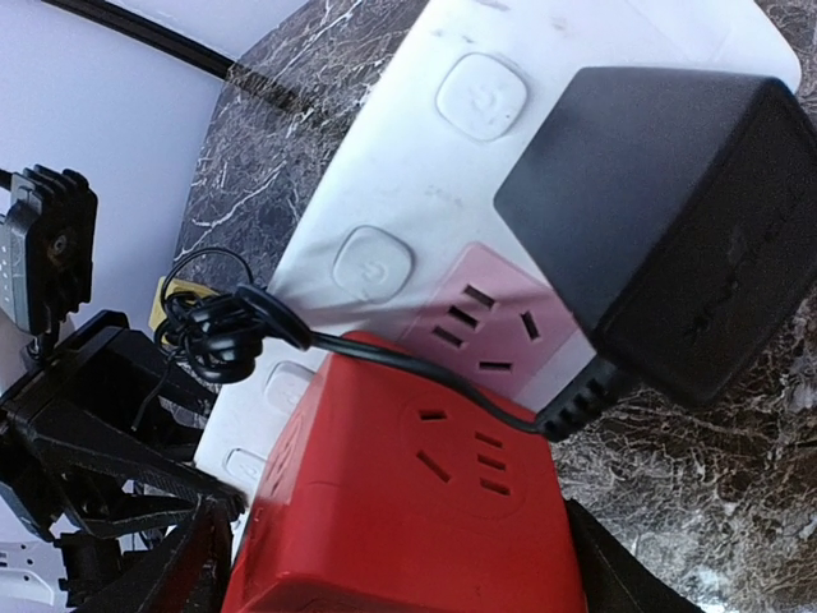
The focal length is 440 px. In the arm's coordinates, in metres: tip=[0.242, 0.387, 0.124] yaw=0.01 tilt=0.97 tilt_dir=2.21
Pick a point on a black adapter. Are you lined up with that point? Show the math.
Black adapter: pixel (659, 198)
Going straight down, the gripper lands at: (565, 477)
Error right in the image ≈ 0.066 m
Error up in the image ≈ 0.044 m
Image right, in the arm's axes = (cos(yaw), sin(yaw)) = (cos(0.01), sin(0.01)) = (1.000, 0.010)
Image up, in the arm's axes = (-sin(yaw), cos(yaw)) = (-0.010, 1.000)
Move = error right × image right + error up × image up = 0.066 × (1.000, 0.010) + 0.044 × (-0.010, 1.000) = (0.066, 0.045) m
Goal = tip + move = (0.242, 0.387) + (0.066, 0.045) = (0.308, 0.432) m
Distance to move = √(0.066² + 0.045²) = 0.080 m
Lined up (within 0.02 m)? 0.080 ≥ 0.02, so no
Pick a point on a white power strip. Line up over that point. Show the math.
White power strip: pixel (401, 230)
Going straight down, the gripper lands at: (565, 477)
Error right in the image ≈ 0.017 m (as if seen from straight overhead; perspective puts the point's pixel left of the landing spot)
Error up in the image ≈ 0.063 m
Image right, in the arm's axes = (cos(yaw), sin(yaw)) = (cos(0.01), sin(0.01)) = (1.000, 0.010)
Image up, in the arm's axes = (-sin(yaw), cos(yaw)) = (-0.010, 1.000)
Move = error right × image right + error up × image up = 0.017 × (1.000, 0.010) + 0.063 × (-0.010, 1.000) = (0.016, 0.063) m
Goal = tip + move = (0.242, 0.387) + (0.016, 0.063) = (0.258, 0.450) m
Distance to move = √(0.016² + 0.063²) = 0.065 m
Lined up to begin with (within 0.02 m)? 0.065 ≥ 0.02, so no
